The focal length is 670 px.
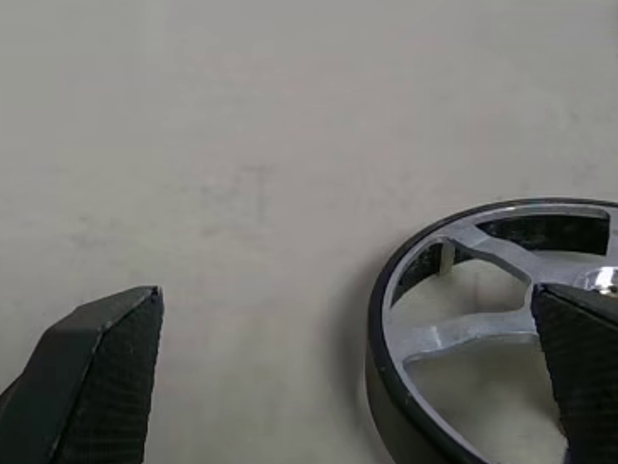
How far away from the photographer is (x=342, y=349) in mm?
112

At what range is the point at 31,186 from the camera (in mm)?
126

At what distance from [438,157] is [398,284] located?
0.044 m

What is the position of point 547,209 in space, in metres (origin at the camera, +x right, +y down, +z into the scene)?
(0.044, -0.004, 0.127)

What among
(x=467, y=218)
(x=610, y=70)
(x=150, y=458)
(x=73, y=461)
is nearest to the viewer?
(x=73, y=461)

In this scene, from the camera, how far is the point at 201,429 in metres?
0.097

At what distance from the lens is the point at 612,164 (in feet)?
0.516

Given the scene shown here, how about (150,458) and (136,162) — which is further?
(136,162)

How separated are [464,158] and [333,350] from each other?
0.199 ft

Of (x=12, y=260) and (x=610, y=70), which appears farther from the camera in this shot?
(x=610, y=70)

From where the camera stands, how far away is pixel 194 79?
0.508 feet

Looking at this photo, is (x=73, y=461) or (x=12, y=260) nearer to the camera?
(x=73, y=461)

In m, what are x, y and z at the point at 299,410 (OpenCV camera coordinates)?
(-0.002, 0.028, 0.104)

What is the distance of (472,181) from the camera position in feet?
0.476

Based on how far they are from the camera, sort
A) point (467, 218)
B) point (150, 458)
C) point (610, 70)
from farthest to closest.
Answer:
point (610, 70) > point (467, 218) > point (150, 458)

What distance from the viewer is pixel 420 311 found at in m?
0.122

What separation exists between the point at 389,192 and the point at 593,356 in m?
0.061

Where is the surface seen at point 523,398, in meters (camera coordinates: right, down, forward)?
(0.035, 0.027, 0.111)

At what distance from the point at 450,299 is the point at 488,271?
0.011 meters

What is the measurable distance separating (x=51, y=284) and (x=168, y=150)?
4.1 cm

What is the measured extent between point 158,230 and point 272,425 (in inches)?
1.73

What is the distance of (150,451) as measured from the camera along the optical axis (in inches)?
3.59

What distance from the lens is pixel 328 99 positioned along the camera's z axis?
0.159 m
